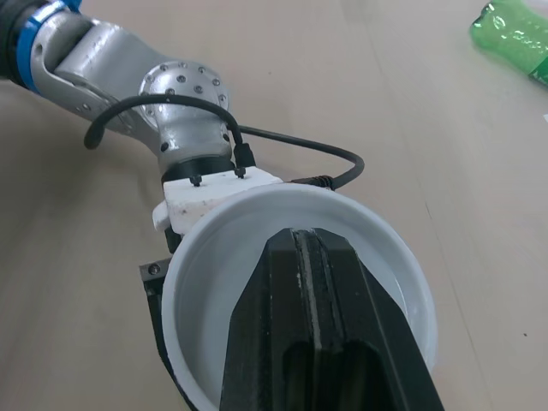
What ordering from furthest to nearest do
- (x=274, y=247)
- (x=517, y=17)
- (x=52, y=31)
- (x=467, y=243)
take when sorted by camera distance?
1. (x=517, y=17)
2. (x=467, y=243)
3. (x=52, y=31)
4. (x=274, y=247)

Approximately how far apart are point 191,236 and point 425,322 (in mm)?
65

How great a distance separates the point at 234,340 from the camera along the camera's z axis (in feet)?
0.201

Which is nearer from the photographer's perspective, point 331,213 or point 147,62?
point 331,213

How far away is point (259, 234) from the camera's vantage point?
0.098 metres

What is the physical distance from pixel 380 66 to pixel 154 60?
279 millimetres

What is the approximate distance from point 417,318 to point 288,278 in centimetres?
4.4

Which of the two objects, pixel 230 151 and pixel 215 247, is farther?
pixel 230 151

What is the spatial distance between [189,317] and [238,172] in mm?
86

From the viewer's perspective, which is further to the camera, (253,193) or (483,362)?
(483,362)

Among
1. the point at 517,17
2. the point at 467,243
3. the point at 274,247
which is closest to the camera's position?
the point at 274,247

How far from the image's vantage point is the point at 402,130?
34.6 cm

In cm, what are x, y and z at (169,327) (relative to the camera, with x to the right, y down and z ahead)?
(-2.4, 2.7, 7.4)

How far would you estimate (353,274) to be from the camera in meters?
0.069

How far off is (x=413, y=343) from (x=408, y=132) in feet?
1.058

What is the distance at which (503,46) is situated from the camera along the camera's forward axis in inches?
17.91

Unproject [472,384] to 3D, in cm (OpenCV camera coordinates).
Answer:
(13.4, 12.2, 22.6)

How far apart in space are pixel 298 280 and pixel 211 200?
0.073m

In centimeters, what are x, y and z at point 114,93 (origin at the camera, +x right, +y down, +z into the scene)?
(-9.9, -6.9, 20.6)

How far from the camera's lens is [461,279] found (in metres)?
0.269

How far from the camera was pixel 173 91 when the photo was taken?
20.4 centimetres

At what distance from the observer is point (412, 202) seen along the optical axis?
0.300 meters

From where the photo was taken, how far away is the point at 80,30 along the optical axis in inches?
8.30
